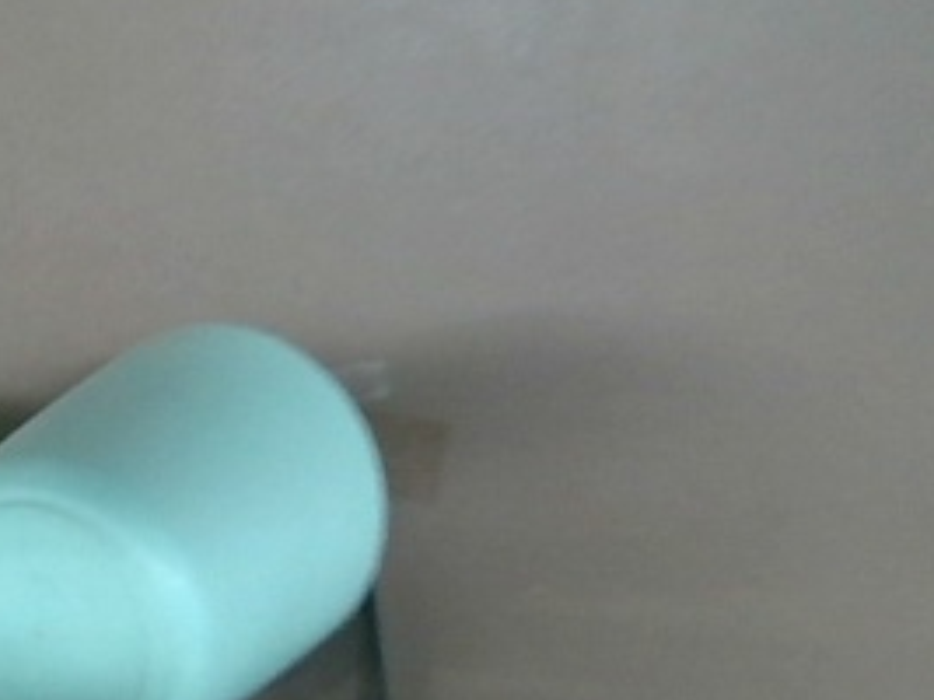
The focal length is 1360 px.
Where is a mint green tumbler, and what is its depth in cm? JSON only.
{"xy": [176, 533], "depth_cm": 21.7}
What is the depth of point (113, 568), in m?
0.211
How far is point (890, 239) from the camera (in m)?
0.368
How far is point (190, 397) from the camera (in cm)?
25.2
